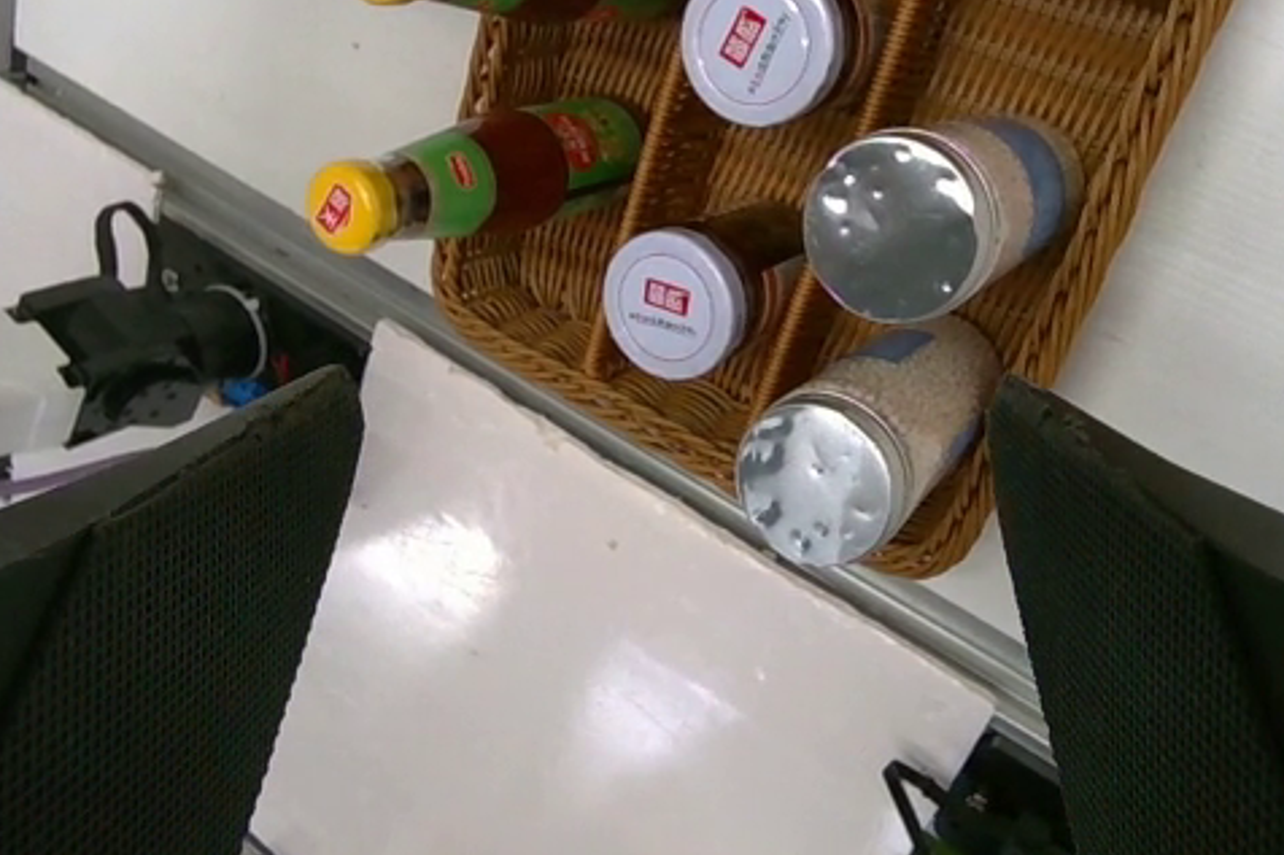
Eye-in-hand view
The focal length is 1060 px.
Prompt: I'm wondering whether the outer jar at [842, 459] is less wide than 0.09 meters.
Response: Yes

Prompt: Depth reading at the outer jar at [842, 459]?
Response: 0.340 meters

